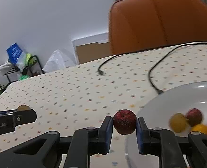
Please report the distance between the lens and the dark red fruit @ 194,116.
8.3 inches.
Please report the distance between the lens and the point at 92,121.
12.0 inches.
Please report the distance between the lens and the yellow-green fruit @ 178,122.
8.4 inches.
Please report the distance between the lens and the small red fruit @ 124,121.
5.4 inches.
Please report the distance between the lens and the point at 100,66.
19.7 inches.
